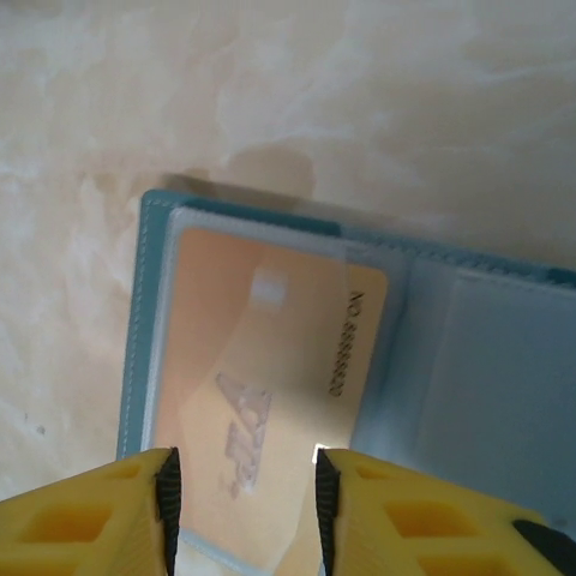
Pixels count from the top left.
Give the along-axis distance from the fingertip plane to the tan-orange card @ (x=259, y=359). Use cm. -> 2.9
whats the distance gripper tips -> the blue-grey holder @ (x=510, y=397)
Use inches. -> 2.1
